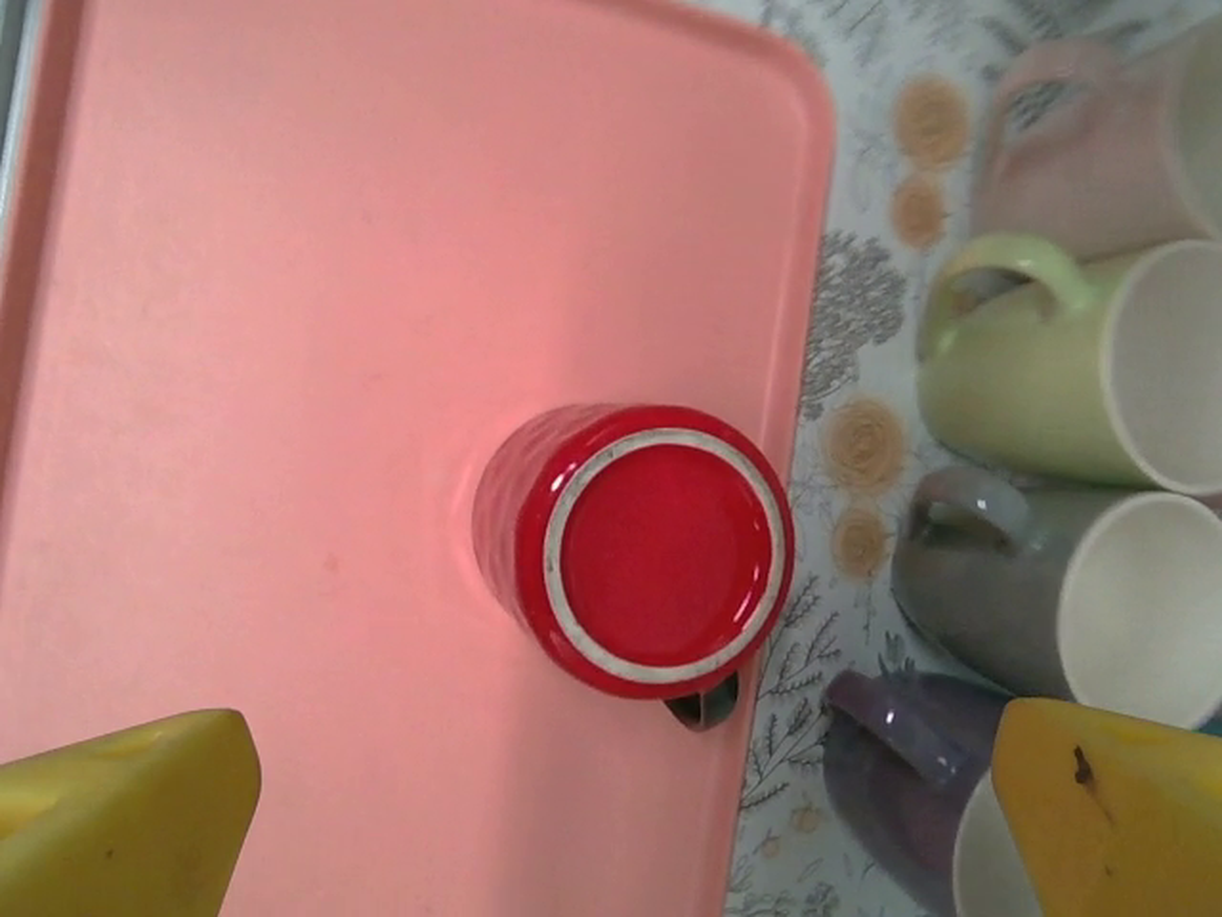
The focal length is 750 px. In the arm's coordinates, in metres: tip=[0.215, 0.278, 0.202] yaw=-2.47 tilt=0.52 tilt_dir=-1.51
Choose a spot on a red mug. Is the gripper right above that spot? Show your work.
Red mug: at (634, 526)
Where the gripper would land: (459, 550)
Offset right in the picture ≈ 0.037 m
Offset up in the picture ≈ 0.016 m
Picture right, in the arm's axes = (cos(yaw), sin(yaw)) = (cos(-2.47), sin(-2.47)) = (-0.783, -0.622)
Picture up, in the arm's axes = (-sin(yaw), cos(yaw)) = (0.622, -0.783)
Move = offset right × picture right + offset up × picture up = 0.037 × (-0.783, -0.622) + 0.016 × (0.622, -0.783) = (-0.019, -0.036) m
Target = tip + move = (0.215, 0.278) + (-0.019, -0.036) = (0.196, 0.242) m
Length of the move = √((-0.019)² + (-0.036)²) = 0.041 m
Lined up (within 0.02 m)? 0.041 ≥ 0.02, so no
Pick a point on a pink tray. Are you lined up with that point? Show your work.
Pink tray: at (354, 234)
Where the gripper would land: (459, 550)
Offset right in the picture ≈ -0.034 m
Offset up in the picture ≈ 0.111 m
Picture right, in the arm's axes = (cos(yaw), sin(yaw)) = (cos(-2.47), sin(-2.47)) = (-0.783, -0.622)
Picture up, in the arm's axes = (-sin(yaw), cos(yaw)) = (0.622, -0.783)
Move = offset right × picture right + offset up × picture up = -0.034 × (-0.783, -0.622) + 0.111 × (0.622, -0.783) = (0.096, -0.066) m
Target = tip + move = (0.215, 0.278) + (0.096, -0.066) = (0.311, 0.212) m
Length of the move = √(0.096² + (-0.066)²) = 0.116 m
Lined up (within 0.02 m)? 0.116 ≥ 0.02, so no
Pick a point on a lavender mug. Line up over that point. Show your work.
Lavender mug: at (909, 736)
Where the gripper would land: (459, 550)
Offset right in the picture ≈ 0.139 m
Offset up in the picture ≈ -0.062 m
Picture right, in the arm's axes = (cos(yaw), sin(yaw)) = (cos(-2.47), sin(-2.47)) = (-0.783, -0.622)
Picture up, in the arm's axes = (-sin(yaw), cos(yaw)) = (0.622, -0.783)
Move = offset right × picture right + offset up × picture up = 0.139 × (-0.783, -0.622) + (-0.062) × (0.622, -0.783) = (-0.147, -0.038) m
Target = tip + move = (0.215, 0.278) + (-0.147, -0.038) = (0.068, 0.240) m
Length of the move = √((-0.147)² + (-0.038)²) = 0.152 m
Lined up before the move (within 0.02 m)? 0.152 ≥ 0.02, so no
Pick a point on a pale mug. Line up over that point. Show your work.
Pale mug: at (1114, 172)
Where the gripper would land: (459, 550)
Offset right in the picture ≈ 0.208 m
Offset up in the picture ≈ 0.126 m
Picture right, in the arm's axes = (cos(yaw), sin(yaw)) = (cos(-2.47), sin(-2.47)) = (-0.783, -0.622)
Picture up, in the arm's axes = (-sin(yaw), cos(yaw)) = (0.622, -0.783)
Move = offset right × picture right + offset up × picture up = 0.208 × (-0.783, -0.622) + 0.126 × (0.622, -0.783) = (-0.084, -0.228) m
Target = tip + move = (0.215, 0.278) + (-0.084, -0.228) = (0.131, 0.050) m
Length of the move = √((-0.084)² + (-0.228)²) = 0.243 m
Lined up before the move (within 0.02 m)? 0.243 ≥ 0.02, so no
